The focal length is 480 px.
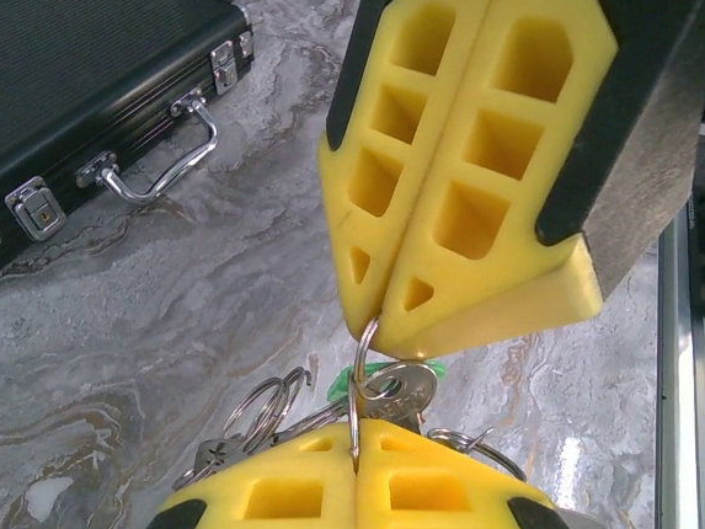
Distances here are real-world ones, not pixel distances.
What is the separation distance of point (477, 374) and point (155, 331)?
0.20m

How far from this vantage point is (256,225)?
1.151 ft

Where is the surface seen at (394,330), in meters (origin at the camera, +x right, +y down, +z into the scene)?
(0.007, 0.011, 0.080)

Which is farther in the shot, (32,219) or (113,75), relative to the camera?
(113,75)

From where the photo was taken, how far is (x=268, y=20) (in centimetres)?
52.6

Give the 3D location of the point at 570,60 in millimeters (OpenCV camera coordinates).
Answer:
(29, -27, 64)

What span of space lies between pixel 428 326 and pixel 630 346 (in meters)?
0.29

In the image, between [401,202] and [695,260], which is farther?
[695,260]

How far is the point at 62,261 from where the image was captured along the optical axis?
321 mm

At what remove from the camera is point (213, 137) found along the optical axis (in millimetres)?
390

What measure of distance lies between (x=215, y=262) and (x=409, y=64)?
26.9cm

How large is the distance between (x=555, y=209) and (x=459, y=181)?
0.01 meters

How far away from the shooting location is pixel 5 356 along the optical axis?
0.916ft

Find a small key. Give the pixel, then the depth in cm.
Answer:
[401, 389], 11.8 cm

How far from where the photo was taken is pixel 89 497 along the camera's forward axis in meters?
0.24

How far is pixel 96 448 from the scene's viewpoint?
0.25 meters

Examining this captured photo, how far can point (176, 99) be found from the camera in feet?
1.25

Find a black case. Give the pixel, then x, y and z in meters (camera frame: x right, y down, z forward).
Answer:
(59,83), at (-0.205, -0.127, 0.333)

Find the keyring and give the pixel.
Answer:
(359, 363)

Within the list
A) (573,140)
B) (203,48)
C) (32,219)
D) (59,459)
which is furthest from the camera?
(203,48)
